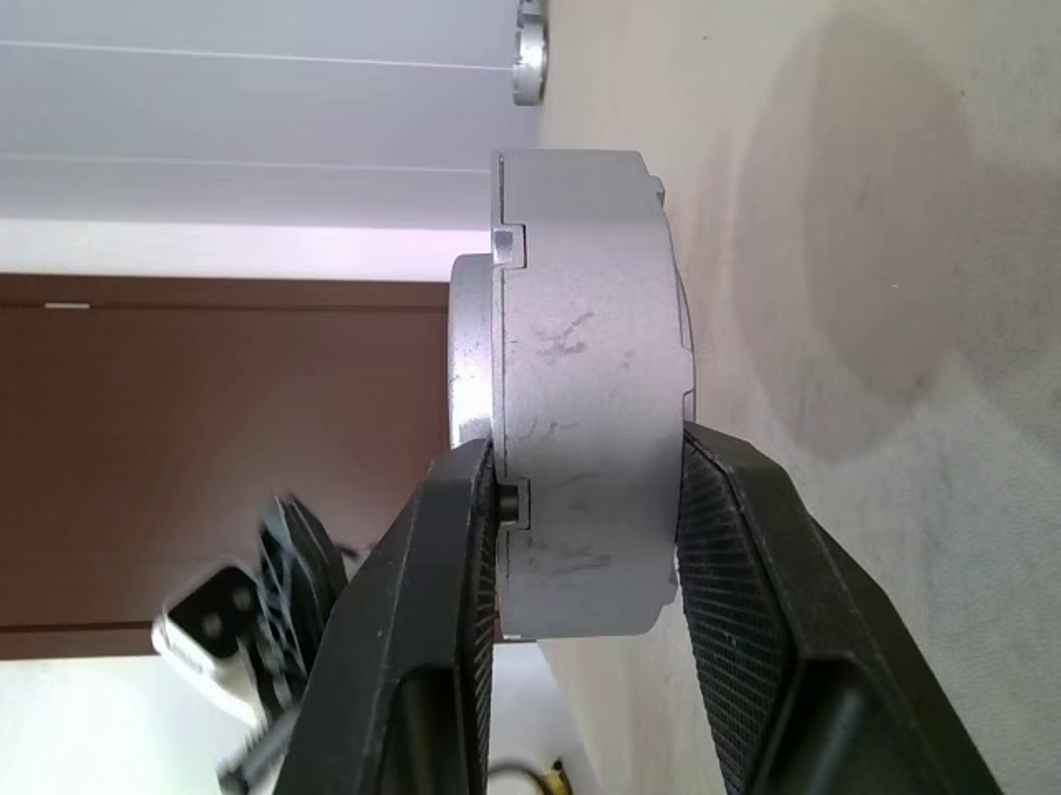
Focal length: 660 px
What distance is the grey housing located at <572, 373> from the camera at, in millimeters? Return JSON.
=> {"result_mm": 89}
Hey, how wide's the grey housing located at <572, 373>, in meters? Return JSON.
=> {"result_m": 0.037}
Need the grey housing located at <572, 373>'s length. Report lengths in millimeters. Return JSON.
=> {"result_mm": 84}
